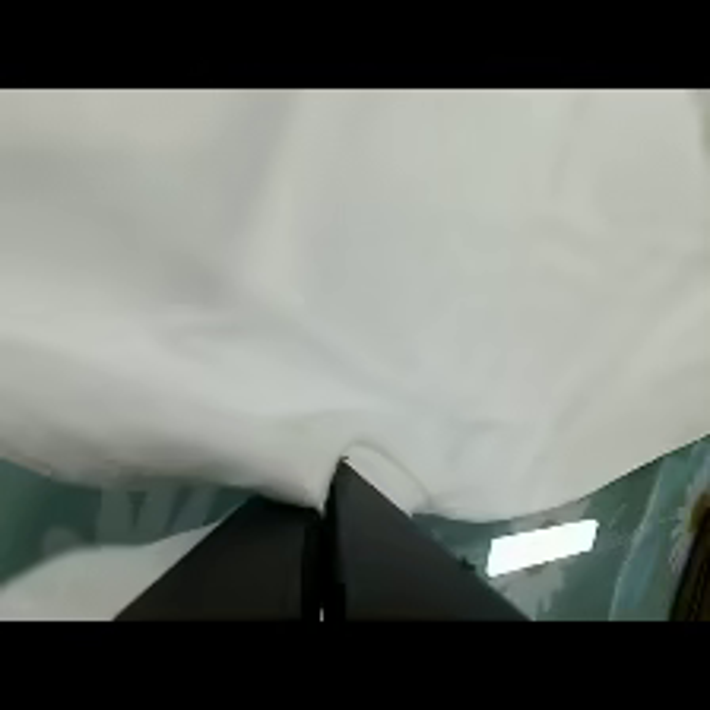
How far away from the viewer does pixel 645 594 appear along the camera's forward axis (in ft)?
2.198

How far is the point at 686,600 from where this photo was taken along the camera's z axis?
0.768 metres
